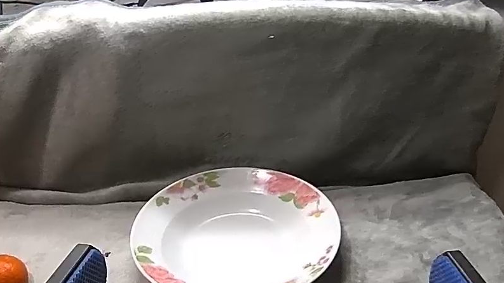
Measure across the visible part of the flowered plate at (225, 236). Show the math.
Physical size ~ 17.7 cm
Opposite edges: (130, 237), (339, 237)
Apparent size = 339 - 130 = 209 px
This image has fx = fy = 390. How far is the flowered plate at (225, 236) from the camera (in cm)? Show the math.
Distance from the camera = focal length * physical size / apparent size = 390 * 17.7 / 209 = 33.0 cm
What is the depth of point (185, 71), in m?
0.36
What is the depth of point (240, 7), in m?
0.35
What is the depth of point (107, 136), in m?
0.38
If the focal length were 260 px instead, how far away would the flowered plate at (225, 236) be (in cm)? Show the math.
Distance from the camera = focal length * physical size / apparent size = 260 * 17.7 / 209 = 22.0 cm
